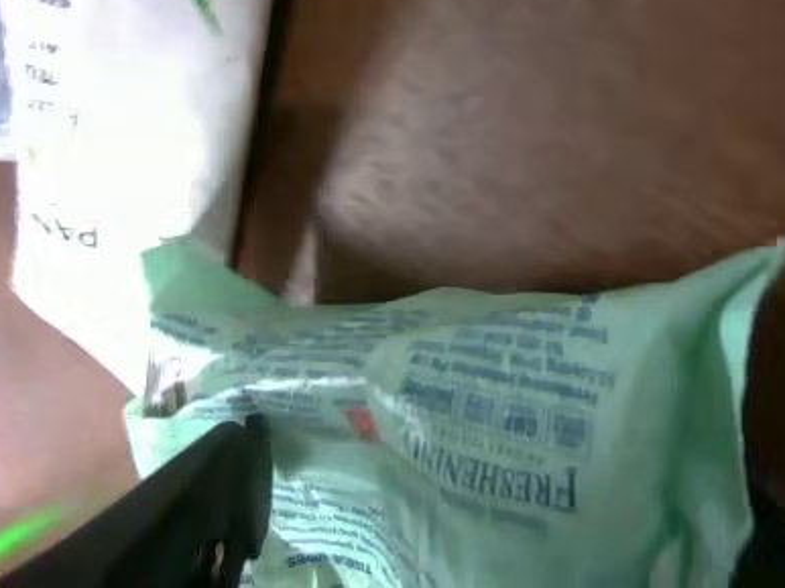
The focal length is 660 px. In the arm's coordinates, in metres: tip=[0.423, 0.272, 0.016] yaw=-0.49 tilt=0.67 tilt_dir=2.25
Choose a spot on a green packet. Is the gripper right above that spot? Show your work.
Green packet: at (472, 426)
Spot straight below the gripper: (444, 461)
Offset right in the picture: about 0.010 m
Offset up in the picture: about 0.012 m
Picture right, in the arm's axes = (cos(yaw), sin(yaw)) = (cos(-0.49), sin(-0.49)) = (0.882, -0.471)
Picture up, in the arm's axes = (-sin(yaw), cos(yaw)) = (0.471, 0.882)
Move = offset right * picture right + offset up * picture up = 0.010 * (0.882, -0.471) + 0.012 * (0.471, 0.882) = (0.014, 0.006) m
New position = tip + move = (0.423, 0.272) + (0.014, 0.006) = (0.437, 0.278) m
Distance to move = sqrt(0.014^2 + 0.006^2) = 0.015 m
Lined up (within 0.02 m)? 0.015 < 0.02, so yes
